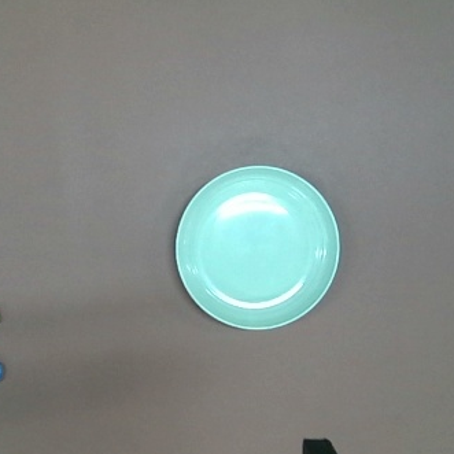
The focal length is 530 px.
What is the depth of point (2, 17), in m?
0.640
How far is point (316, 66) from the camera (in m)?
0.647
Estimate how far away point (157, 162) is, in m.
0.655
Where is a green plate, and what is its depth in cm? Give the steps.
Pixel: (258, 247)
Edge pixels: (199, 306), (315, 189)
Size in pixels = sqrt((315 - 199)^2 + (306 - 189)^2) = 165 px
Actual size ≈ 19.9 cm
Depth = focal length * actual size / size in pixels = 530 * 19.9 / 165 = 63.9 cm
